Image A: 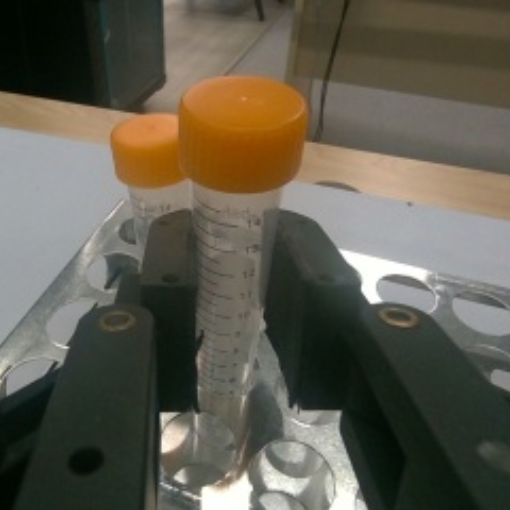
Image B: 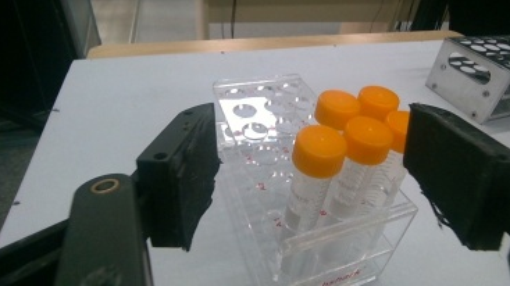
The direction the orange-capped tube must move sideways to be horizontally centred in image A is right.
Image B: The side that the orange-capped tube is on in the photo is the right.
